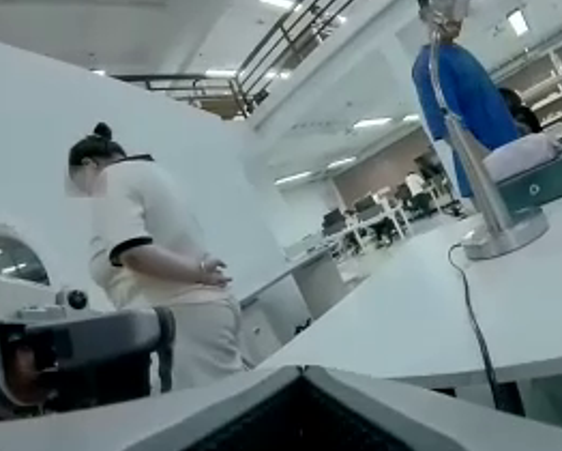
Q: which is nearer, the spot at pixel column 82, row 245 or the spot at pixel column 305, row 93
Tell me briefly.
A: The spot at pixel column 82, row 245, it seems.
Q: Which is farther away in this picture, the spot at pixel column 355, row 312 or the spot at pixel column 46, row 65? Tell me briefly.
A: The spot at pixel column 46, row 65 is deeper.
Q: I'd like the distance from the camera to the spot at pixel column 249, row 11. Tell me briefly.
A: I'd estimate 17 ft.
Q: Which has the lower depth value, the spot at pixel column 378, row 13 or the spot at pixel column 69, row 260? Tell me briefly.
A: The spot at pixel column 69, row 260 sits closer.
Q: Measure how far the spot at pixel column 305, row 93 and the spot at pixel column 69, row 260 are from each other. Tell me briefly.
A: 11 ft or so.
